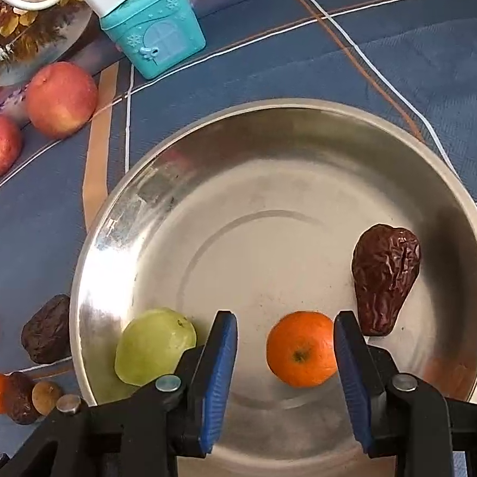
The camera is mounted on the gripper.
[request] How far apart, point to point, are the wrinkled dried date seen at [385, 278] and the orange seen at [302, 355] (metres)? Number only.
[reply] 0.051
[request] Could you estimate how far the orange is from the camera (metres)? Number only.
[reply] 0.137
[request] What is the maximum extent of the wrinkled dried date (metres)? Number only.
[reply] 0.053
